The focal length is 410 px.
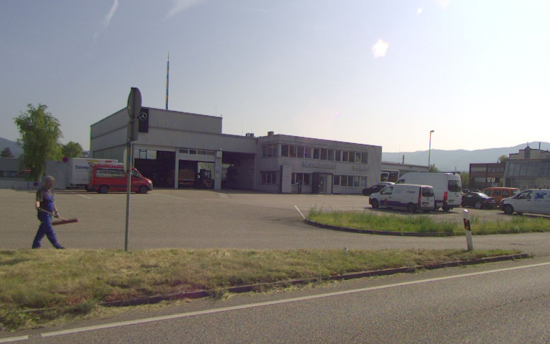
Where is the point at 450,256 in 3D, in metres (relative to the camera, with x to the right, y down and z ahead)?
(3.85, 1.78, 8.87)

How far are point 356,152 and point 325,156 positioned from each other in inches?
293

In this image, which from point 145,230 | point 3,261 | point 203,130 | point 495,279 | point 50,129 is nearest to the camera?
point 3,261

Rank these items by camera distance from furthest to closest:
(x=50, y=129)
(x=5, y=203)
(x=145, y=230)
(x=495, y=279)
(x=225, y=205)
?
(x=50, y=129)
(x=225, y=205)
(x=5, y=203)
(x=145, y=230)
(x=495, y=279)

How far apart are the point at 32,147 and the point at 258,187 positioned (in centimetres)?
4744

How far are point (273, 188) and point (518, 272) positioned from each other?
4013cm

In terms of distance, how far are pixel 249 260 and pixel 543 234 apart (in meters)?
14.1

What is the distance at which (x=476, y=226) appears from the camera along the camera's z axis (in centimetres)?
1681

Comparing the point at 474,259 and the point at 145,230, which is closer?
the point at 474,259

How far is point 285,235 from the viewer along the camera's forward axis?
491 inches

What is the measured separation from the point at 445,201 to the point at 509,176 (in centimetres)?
5080

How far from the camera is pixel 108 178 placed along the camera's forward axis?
33415 millimetres

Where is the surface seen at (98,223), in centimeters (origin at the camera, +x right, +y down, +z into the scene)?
(-584, 164, 1326)

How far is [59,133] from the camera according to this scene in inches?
2982

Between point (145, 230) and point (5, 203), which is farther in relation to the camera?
point (5, 203)

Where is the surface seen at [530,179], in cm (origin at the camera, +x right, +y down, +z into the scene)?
(4184, 125, 6687)

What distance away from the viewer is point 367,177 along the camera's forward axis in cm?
5577

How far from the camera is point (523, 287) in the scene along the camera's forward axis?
6479mm

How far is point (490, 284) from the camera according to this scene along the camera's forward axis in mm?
6631

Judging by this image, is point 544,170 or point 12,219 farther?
point 544,170

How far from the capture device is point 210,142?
4790 cm

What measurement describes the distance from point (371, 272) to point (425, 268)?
55.1 inches

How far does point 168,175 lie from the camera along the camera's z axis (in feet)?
170
